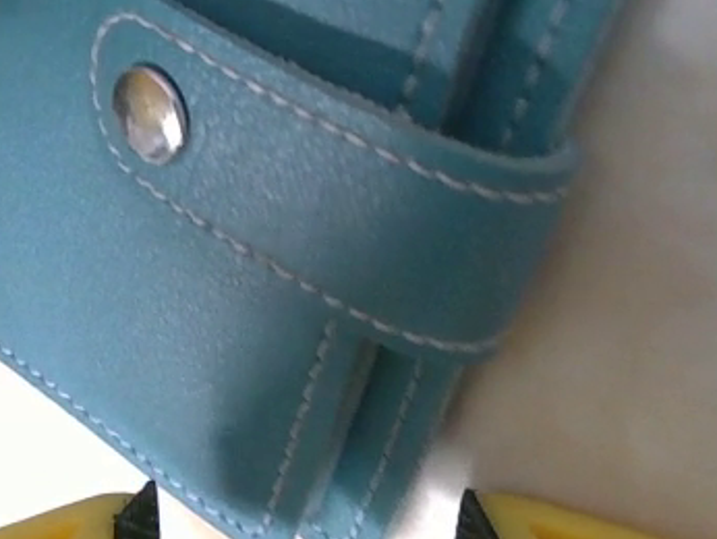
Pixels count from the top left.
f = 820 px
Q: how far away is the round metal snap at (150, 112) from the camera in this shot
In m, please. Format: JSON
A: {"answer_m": 0.079}
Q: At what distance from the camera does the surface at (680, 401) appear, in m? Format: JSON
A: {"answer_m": 0.080}
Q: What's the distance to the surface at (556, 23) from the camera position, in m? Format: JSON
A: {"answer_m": 0.066}
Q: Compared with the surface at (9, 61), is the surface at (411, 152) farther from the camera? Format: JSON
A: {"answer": false}
